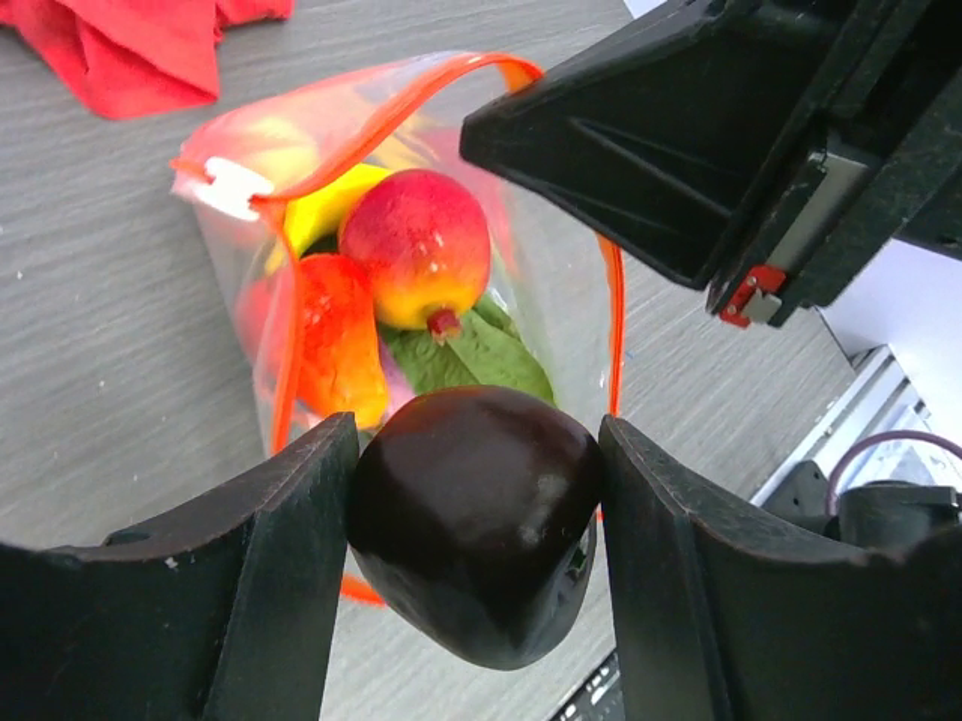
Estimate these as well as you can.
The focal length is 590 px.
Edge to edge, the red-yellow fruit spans 6.6 centimetres.
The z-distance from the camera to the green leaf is 28.7 centimetres.
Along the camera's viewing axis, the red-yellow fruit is 26.1 centimetres out.
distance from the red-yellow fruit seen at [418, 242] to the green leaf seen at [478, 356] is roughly 6.2 centimetres
